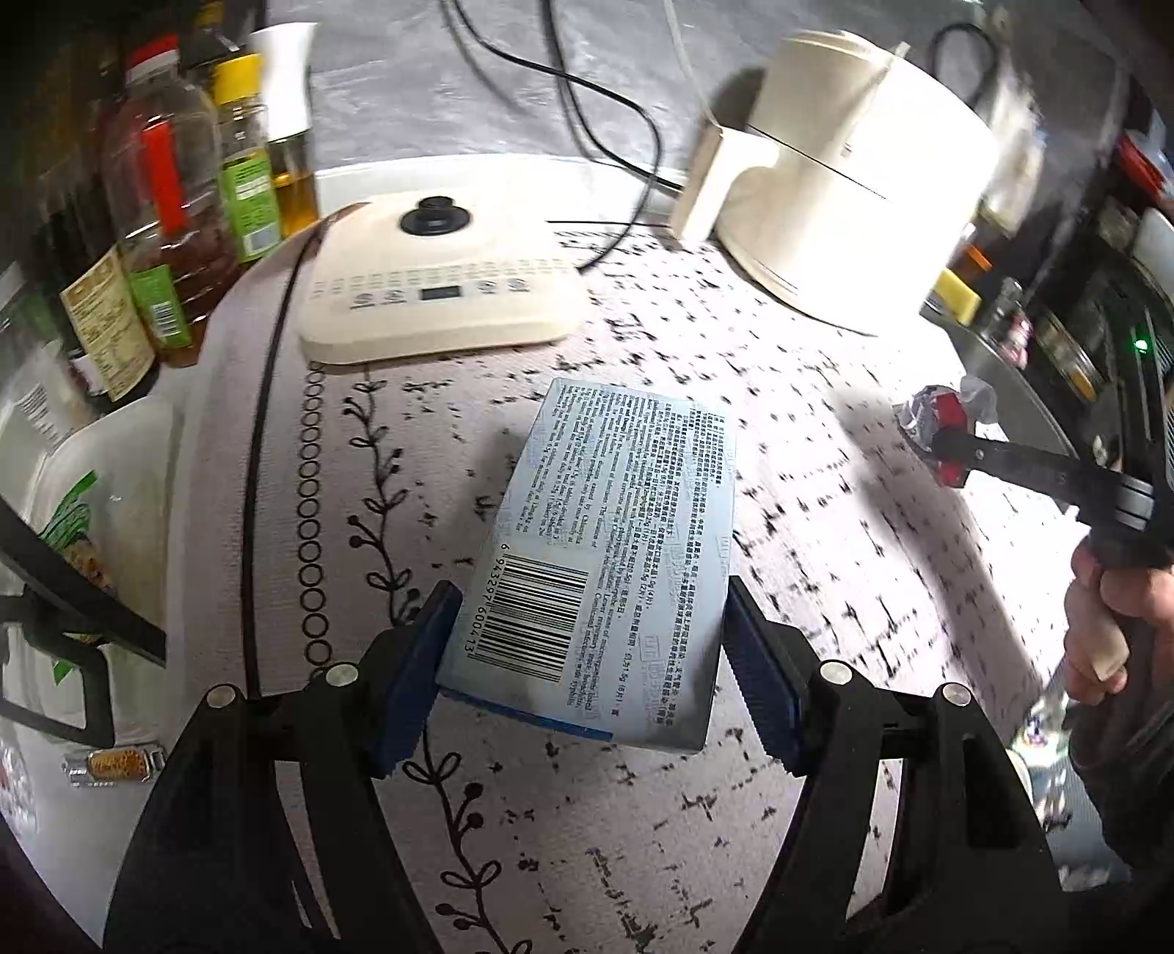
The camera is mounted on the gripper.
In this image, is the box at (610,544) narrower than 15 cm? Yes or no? Yes
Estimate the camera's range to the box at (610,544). Around 11.1 cm.
